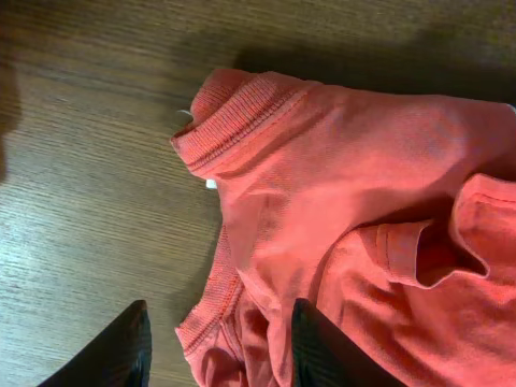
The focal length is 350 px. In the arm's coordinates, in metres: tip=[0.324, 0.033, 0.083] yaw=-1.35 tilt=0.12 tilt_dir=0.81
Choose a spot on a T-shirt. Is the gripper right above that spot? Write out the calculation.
T-shirt: pixel (392, 192)
Going straight down, the gripper lands at: (232, 214)
Error right in the image ≈ 0.069 m
Error up in the image ≈ 0.013 m
Image right, in the arm's axes = (cos(yaw), sin(yaw)) = (cos(-1.35), sin(-1.35)) = (0.219, -0.976)
Image up, in the arm's axes = (-sin(yaw), cos(yaw)) = (0.976, 0.219)
Move = error right × image right + error up × image up = 0.069 × (0.219, -0.976) + 0.013 × (0.976, 0.219) = (0.028, -0.064) m
Goal = tip + move = (0.324, 0.033) + (0.028, -0.064) = (0.352, -0.031) m
Length of the move = √(0.028² + (-0.064)²) = 0.070 m
Lined up (within 0.02 m)? 0.070 ≥ 0.02, so no
